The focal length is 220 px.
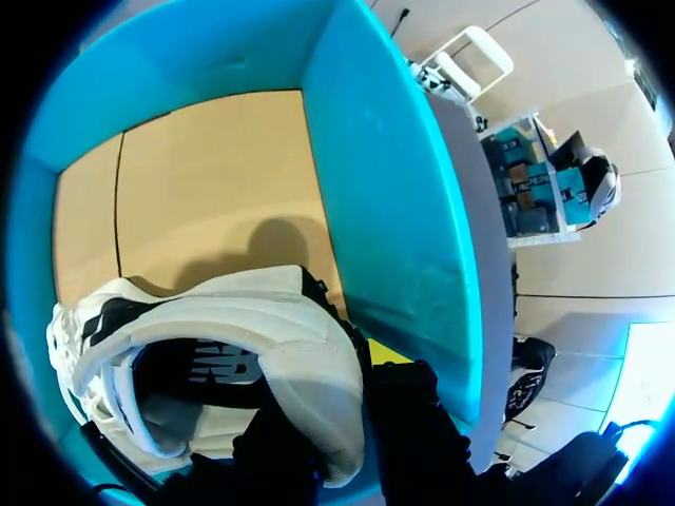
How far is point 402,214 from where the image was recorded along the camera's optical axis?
3.98 inches

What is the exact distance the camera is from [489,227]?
0.308 meters

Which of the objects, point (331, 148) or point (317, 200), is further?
point (317, 200)

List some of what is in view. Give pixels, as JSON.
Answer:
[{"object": "shoe", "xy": [254, 317]}]

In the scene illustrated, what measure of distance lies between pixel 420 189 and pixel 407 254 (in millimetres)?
33

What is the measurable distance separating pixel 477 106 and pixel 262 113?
225.3 cm

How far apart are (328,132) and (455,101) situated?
329 millimetres

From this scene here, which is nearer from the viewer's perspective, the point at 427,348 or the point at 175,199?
the point at 427,348

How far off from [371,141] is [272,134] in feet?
0.408

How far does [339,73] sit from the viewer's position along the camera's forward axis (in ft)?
0.369

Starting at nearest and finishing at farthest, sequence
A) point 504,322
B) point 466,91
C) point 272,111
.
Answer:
point 272,111, point 504,322, point 466,91

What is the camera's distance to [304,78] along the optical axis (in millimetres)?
168

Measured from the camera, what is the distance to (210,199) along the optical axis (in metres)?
0.155

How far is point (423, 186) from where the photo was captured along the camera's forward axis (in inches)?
3.33

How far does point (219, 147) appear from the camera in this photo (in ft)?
0.516

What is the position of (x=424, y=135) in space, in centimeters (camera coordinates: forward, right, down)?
(7.5, 2.9, -4.9)

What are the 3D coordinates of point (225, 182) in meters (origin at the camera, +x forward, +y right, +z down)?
(0.161, -0.109, -0.066)

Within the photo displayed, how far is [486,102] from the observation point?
137.1cm
